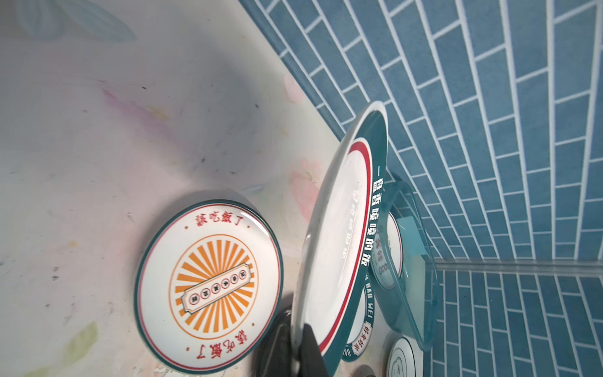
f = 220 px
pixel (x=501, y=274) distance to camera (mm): 764
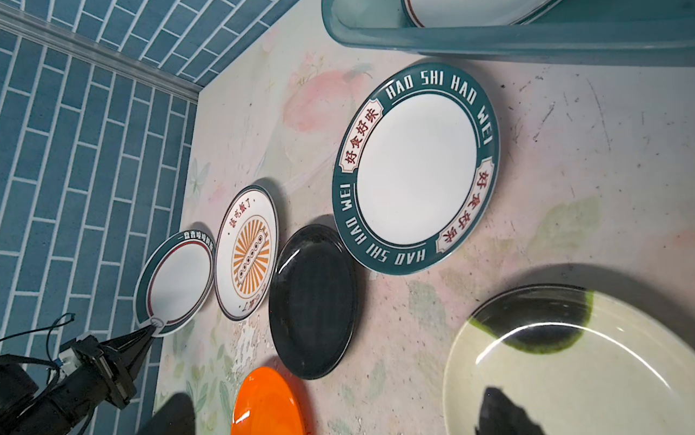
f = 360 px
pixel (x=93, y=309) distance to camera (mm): 710
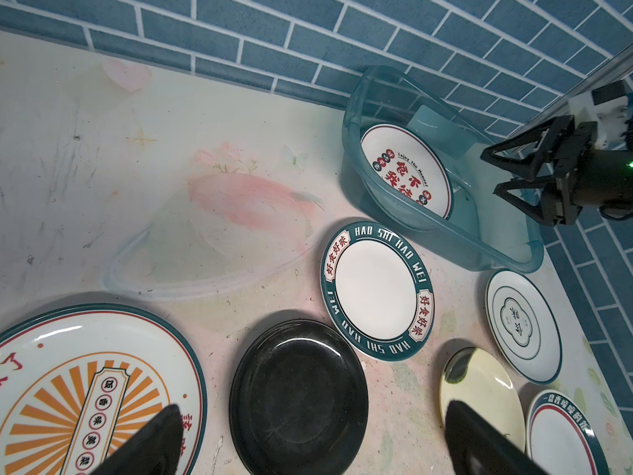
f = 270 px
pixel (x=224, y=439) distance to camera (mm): 239
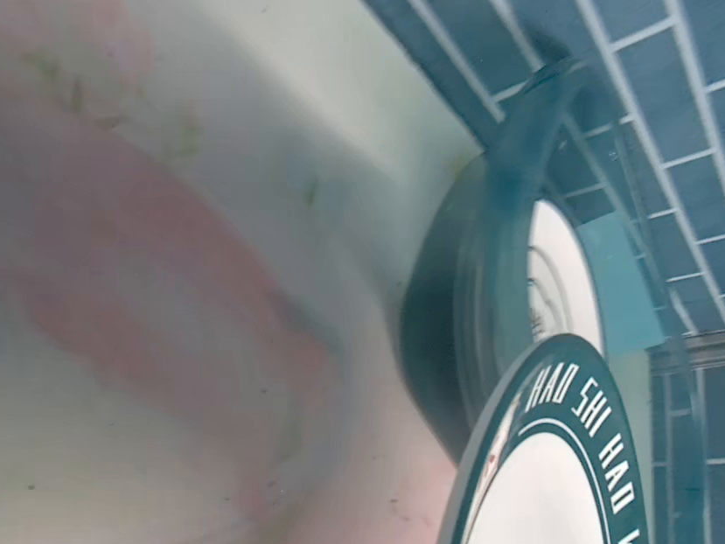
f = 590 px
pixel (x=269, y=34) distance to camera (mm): 290
